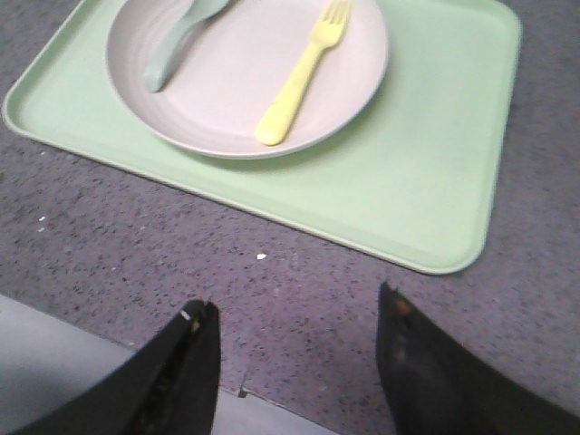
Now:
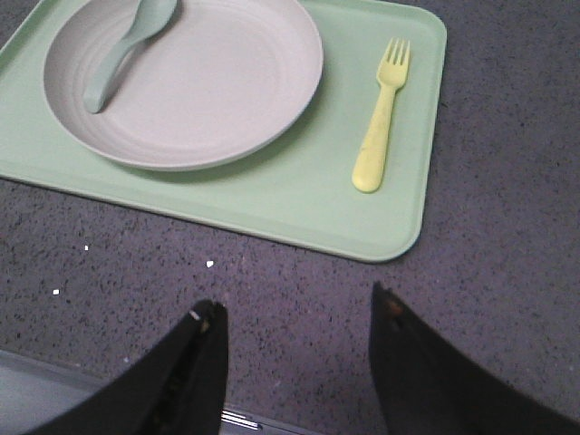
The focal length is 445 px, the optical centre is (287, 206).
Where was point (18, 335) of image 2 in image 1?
[76, 308]
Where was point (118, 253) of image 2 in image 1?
[173, 236]
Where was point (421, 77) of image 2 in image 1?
[494, 76]
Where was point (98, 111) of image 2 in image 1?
[157, 90]
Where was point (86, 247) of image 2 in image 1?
[143, 227]
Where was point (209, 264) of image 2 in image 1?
[261, 256]
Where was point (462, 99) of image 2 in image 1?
[536, 104]
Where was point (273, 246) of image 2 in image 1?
[326, 244]
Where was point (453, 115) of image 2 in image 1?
[525, 121]
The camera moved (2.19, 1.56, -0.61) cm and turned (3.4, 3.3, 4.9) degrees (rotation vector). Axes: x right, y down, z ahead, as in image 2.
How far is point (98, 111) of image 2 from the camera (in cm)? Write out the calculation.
Match in image 1: (157, 90)
Lens distortion: small
With the camera's turn undone = (157, 90) rotated by (-3.4, -3.3, -4.9) degrees = (122, 128)
Parallax in x = 122 - 98 = 24 px
Pixels from centre = 122 - 287 = -165 px
Depth = (focal length * move right - pixels from centre * move ahead) / parallax = (445 * 2.19 - (-165) * (-0.61)) / 24 = (974.55 - 100.65) / 24 = 873.9 / 24 = 36.4 cm
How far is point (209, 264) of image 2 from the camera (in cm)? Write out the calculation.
Match in image 1: (261, 256)
Lens distortion: small
With the camera's turn undone = (261, 256) rotated by (-3.4, -3.3, -4.9) degrees = (240, 286)
Parallax in x = 240 - 209 = 31 px
Pixels from centre = 240 - 287 = -47 px
Depth = (focal length * move right - pixels from centre * move ahead) / parallax = (445 * 2.19 - (-47) * (-0.61)) / 31 = (974.55 - 28.67) / 31 = 945.88 / 31 = 30.5 cm
